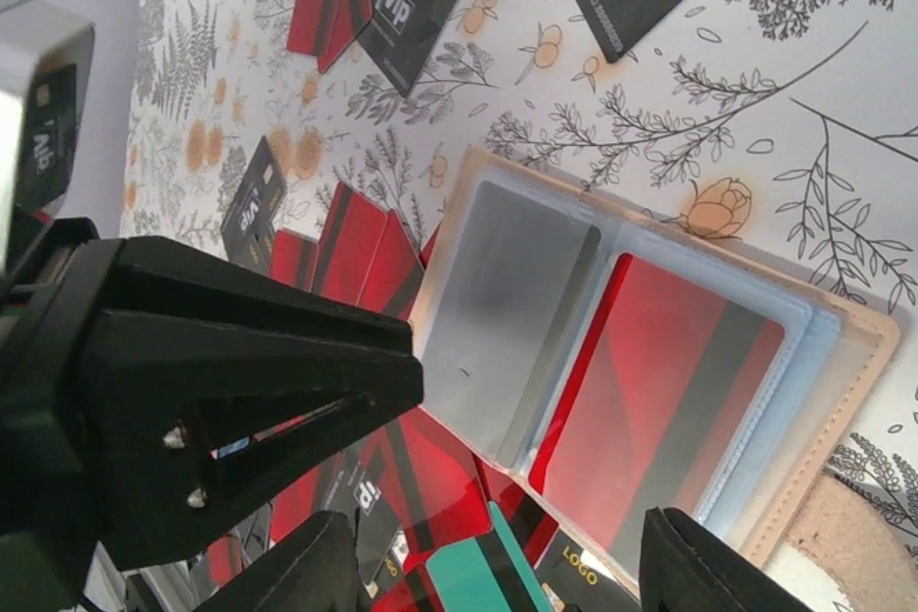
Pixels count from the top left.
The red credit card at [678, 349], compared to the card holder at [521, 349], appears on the right side in the image.
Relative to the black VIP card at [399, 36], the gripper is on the right.
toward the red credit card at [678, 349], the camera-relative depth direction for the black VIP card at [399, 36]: closer
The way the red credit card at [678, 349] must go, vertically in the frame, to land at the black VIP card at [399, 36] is up.
